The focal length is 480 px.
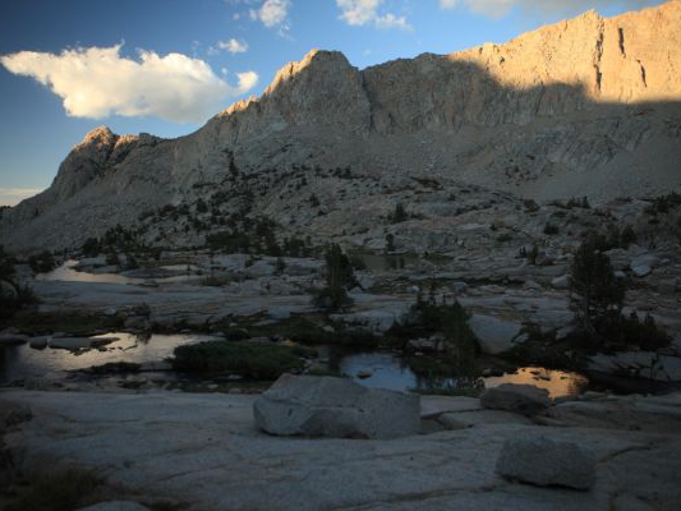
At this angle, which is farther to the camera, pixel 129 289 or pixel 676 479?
pixel 129 289

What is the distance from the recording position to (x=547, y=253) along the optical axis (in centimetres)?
4917

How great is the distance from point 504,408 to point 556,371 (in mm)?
12405

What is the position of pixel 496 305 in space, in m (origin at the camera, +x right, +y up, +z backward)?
(9.77, -3.17, -30.41)

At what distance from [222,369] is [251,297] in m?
15.1

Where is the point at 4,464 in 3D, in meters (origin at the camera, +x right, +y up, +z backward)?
(-6.03, -3.75, -8.61)

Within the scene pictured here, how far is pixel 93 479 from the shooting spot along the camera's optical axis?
7223mm

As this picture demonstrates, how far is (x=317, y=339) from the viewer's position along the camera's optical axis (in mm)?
27410

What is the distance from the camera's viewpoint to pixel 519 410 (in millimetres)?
11227

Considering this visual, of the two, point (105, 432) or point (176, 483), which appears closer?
point (176, 483)

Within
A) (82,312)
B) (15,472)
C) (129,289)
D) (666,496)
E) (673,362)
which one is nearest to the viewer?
(666,496)

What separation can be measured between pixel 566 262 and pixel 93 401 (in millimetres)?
41598

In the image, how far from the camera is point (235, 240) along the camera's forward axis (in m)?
71.7

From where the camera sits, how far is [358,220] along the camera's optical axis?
79.0 meters

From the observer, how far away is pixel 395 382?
20.9m

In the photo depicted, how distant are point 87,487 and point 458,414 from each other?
24.4ft

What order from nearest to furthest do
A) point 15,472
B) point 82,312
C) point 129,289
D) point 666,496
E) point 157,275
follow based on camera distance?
point 666,496
point 15,472
point 82,312
point 129,289
point 157,275

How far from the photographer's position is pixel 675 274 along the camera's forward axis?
3507 cm

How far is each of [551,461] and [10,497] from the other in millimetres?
8191

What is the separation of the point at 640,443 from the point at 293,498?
20.2 feet

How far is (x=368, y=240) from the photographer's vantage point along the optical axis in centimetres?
6867

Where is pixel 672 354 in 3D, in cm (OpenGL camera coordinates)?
(1474, -440, -2159)

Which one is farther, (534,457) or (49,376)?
(49,376)
